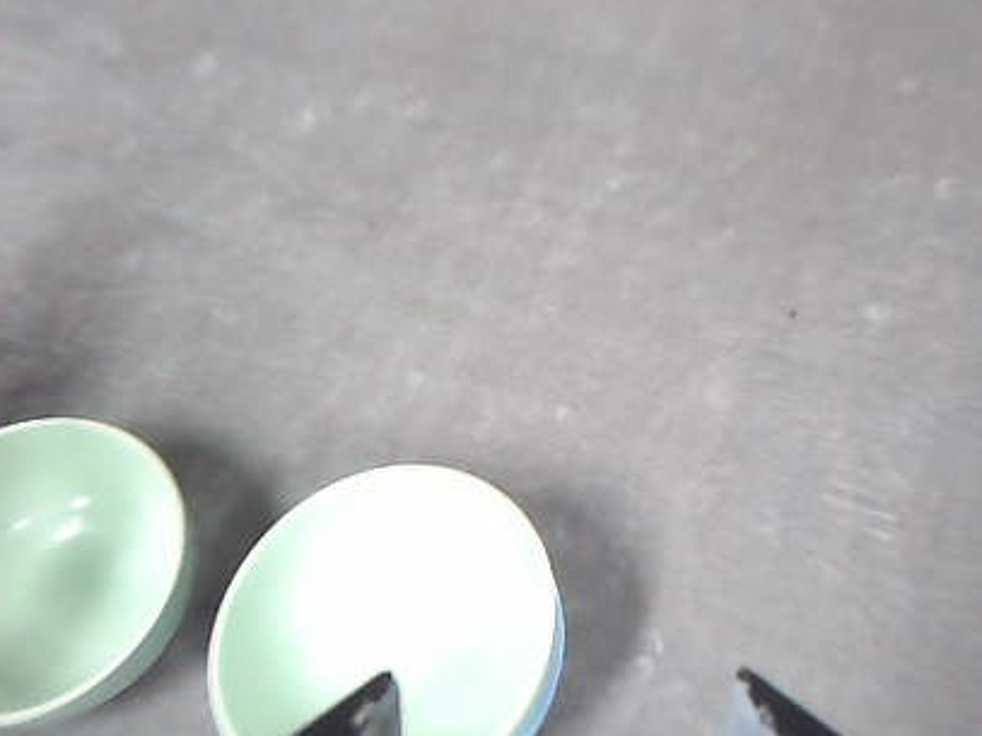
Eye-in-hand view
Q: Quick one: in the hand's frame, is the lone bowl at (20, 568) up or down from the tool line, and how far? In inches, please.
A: Down 5.5 inches
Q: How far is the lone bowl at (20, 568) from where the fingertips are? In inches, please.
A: Approx. 17.2 inches
